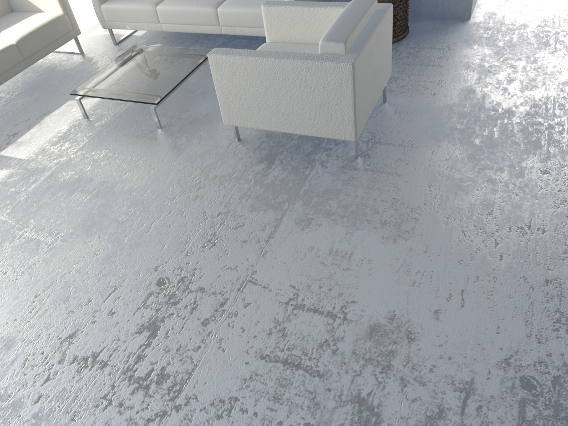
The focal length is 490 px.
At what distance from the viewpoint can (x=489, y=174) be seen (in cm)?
249

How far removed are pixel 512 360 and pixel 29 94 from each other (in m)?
3.81

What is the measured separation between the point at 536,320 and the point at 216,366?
1218 mm

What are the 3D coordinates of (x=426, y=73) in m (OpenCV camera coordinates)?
(0.96, -0.94, 3.32)

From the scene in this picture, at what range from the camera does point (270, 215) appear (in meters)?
2.47

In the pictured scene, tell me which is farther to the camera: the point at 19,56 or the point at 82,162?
the point at 19,56

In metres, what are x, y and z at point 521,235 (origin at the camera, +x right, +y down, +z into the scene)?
(1.04, 0.10, 2.16)

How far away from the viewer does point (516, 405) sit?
1625 millimetres

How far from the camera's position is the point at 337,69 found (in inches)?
91.5

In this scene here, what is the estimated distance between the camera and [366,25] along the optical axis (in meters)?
2.58

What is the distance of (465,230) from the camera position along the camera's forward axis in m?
2.23

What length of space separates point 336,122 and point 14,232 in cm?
181

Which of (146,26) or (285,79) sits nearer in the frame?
(285,79)

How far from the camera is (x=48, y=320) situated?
7.05 ft

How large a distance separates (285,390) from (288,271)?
1.84 ft

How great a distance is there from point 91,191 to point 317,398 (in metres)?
1.81

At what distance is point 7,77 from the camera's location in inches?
147

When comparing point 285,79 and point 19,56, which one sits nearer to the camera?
point 285,79

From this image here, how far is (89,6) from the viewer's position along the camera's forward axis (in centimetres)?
529

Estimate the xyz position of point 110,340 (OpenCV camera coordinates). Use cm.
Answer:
(-72, 53, 203)

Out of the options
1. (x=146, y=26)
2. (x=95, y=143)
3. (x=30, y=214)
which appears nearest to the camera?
(x=30, y=214)

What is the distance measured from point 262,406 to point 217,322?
1.38 feet

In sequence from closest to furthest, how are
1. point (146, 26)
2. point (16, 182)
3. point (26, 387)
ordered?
point (26, 387) → point (16, 182) → point (146, 26)
